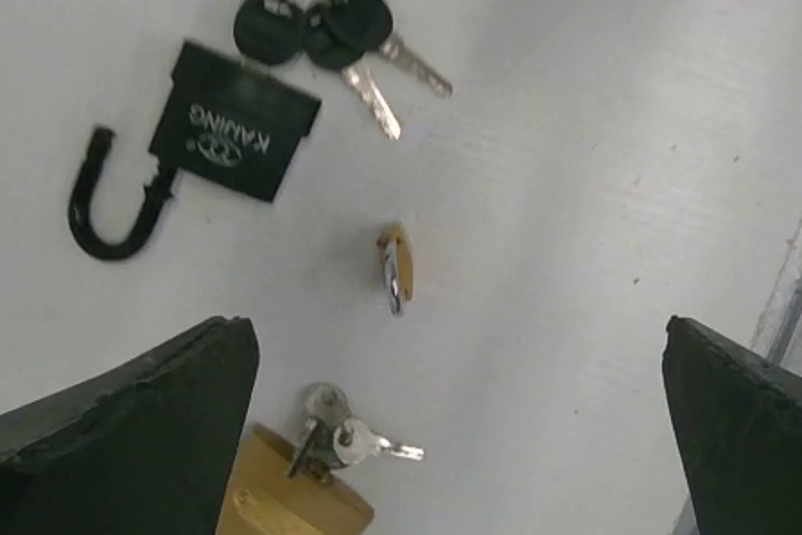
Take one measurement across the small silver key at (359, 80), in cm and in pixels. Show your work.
Actual size ≈ 5.5 cm
Edge pixels: (307, 23), (399, 124)
Size in the image = sqrt((399 - 307)^2 + (124 - 23)^2) = 137 px
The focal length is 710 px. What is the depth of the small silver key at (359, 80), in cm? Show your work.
Distance = focal length * actual size / size in the image = 710 * 5.5 / 137 = 28.5 cm
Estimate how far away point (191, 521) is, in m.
0.116
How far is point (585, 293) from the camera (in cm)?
31.9
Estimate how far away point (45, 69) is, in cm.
28.9
